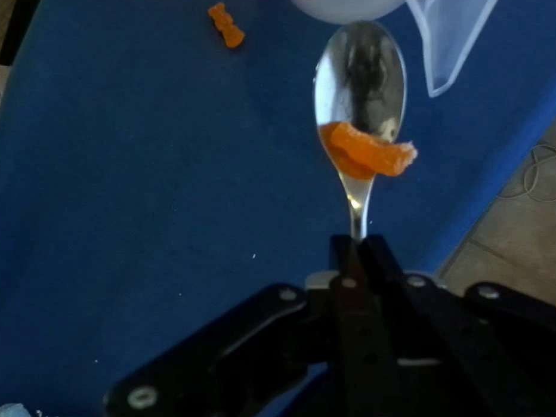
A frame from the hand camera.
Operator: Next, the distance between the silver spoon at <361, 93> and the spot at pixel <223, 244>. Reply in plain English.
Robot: I'd say 18.9 centimeters.
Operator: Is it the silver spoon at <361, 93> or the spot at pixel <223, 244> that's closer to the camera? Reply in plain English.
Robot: The silver spoon at <361, 93> is the nearer one.
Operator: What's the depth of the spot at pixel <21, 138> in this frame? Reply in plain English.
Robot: I'd say 32.5 centimeters.
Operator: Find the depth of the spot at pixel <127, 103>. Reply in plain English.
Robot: 31.3 centimeters from the camera.
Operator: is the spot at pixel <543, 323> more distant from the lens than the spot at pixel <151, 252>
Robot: no
